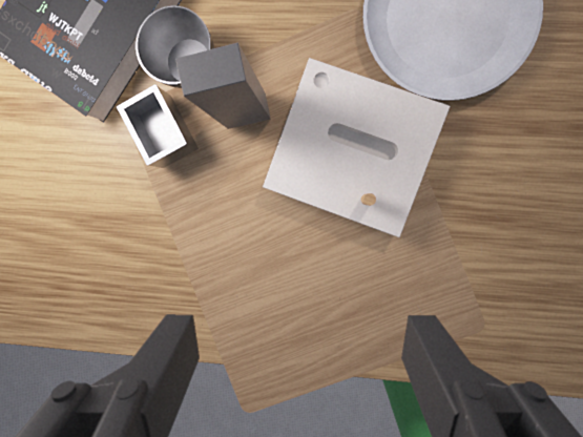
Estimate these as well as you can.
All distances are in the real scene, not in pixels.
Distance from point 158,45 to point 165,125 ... 97 millimeters
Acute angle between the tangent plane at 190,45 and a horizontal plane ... 1 deg
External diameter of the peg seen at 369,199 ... 14 millimeters
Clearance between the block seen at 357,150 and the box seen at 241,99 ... 25 millimeters
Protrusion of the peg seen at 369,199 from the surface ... 25 millimeters
